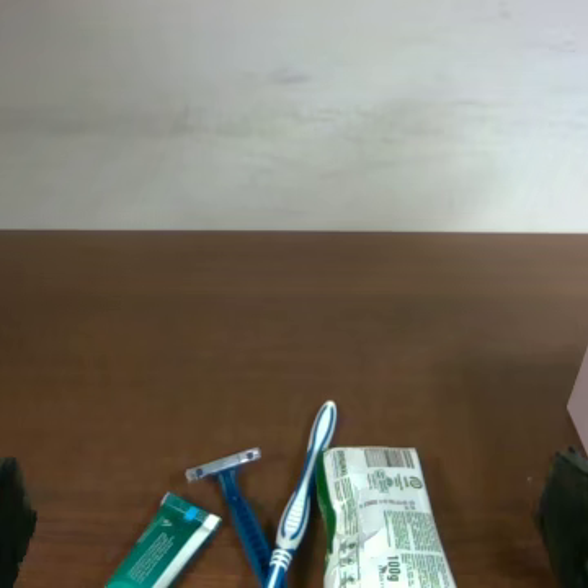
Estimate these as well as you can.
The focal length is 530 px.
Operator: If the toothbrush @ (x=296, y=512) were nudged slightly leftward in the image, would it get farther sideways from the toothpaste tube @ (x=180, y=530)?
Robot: no
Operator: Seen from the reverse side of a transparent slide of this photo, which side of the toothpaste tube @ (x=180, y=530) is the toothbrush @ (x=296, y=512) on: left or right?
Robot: left
